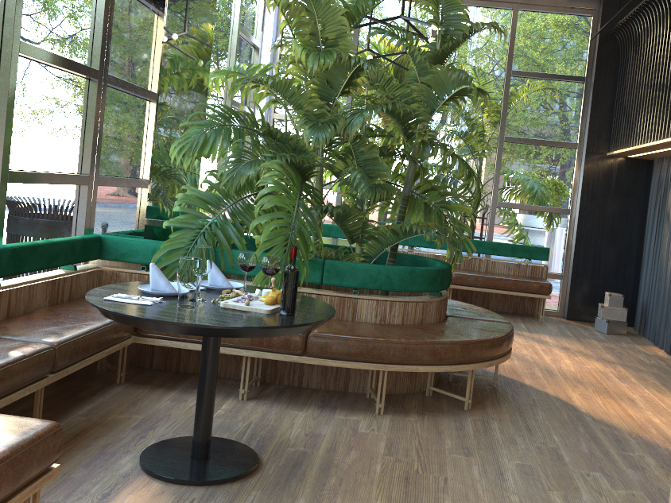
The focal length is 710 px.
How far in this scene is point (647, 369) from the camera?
6.14 metres

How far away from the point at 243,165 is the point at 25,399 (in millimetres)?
1860

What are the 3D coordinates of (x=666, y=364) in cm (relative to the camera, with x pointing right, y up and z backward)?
(306, -105, -641)

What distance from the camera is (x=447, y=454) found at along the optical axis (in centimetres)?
369

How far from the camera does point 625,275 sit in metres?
8.30

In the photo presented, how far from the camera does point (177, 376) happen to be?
4673mm

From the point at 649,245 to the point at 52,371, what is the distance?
21.8 feet

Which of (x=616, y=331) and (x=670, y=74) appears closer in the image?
(x=670, y=74)

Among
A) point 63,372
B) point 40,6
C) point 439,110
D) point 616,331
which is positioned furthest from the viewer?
point 439,110

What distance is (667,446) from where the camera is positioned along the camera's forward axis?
412 cm

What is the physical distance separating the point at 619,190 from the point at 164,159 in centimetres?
561

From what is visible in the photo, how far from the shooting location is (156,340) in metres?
4.26

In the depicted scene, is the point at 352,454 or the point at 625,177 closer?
the point at 352,454

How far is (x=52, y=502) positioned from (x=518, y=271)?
6.61 metres

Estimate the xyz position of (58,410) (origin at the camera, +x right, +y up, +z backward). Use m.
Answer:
(-1.45, -0.83, -3.86)

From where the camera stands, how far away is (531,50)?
27.8ft

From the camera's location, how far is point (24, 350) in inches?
126

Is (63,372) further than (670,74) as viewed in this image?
No

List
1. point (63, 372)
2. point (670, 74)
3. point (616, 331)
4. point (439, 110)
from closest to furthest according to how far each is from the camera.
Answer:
point (63, 372)
point (670, 74)
point (616, 331)
point (439, 110)

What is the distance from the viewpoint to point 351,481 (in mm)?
3265

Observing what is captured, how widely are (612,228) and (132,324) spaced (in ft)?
22.5

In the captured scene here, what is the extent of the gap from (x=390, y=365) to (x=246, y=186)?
5.67 ft

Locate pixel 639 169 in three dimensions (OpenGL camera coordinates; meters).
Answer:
(3.63, 0.98, -8.19)
